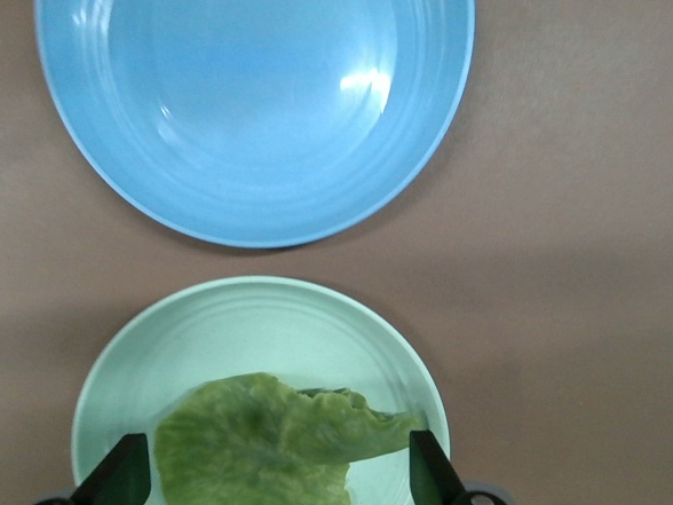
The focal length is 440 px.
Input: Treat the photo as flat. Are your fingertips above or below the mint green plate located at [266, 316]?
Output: below
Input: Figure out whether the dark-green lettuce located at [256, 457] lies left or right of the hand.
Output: left
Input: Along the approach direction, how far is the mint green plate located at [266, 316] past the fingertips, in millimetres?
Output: 79 millimetres
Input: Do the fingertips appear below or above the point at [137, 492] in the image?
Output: above
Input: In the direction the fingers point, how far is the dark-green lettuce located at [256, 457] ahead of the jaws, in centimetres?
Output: 7.6 centimetres
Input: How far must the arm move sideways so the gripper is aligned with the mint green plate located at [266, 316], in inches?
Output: 0.5 inches to the left
